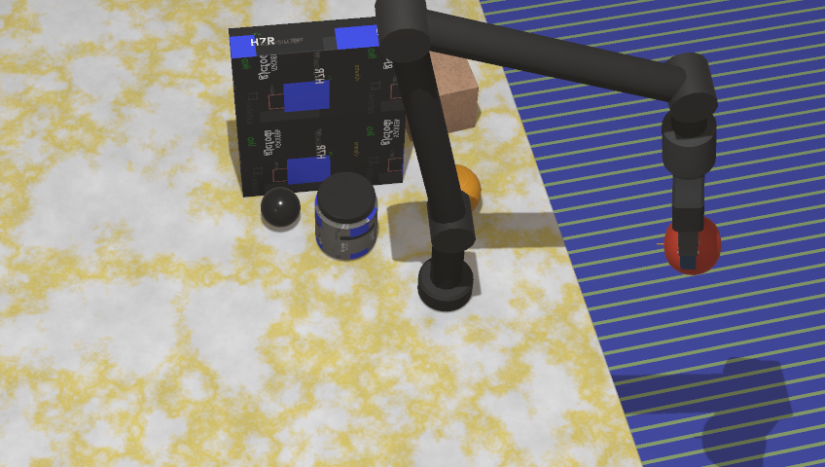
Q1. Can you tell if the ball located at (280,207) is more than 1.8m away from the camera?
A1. Yes

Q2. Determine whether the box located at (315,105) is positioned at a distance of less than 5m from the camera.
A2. Yes

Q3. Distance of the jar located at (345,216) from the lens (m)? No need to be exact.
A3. 2.3

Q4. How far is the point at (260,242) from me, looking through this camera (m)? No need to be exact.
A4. 2.4

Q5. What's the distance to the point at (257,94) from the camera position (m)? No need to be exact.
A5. 2.3

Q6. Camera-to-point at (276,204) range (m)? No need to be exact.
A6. 2.4

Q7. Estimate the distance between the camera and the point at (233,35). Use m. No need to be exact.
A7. 2.2

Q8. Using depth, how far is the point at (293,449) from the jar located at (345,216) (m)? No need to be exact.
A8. 0.3

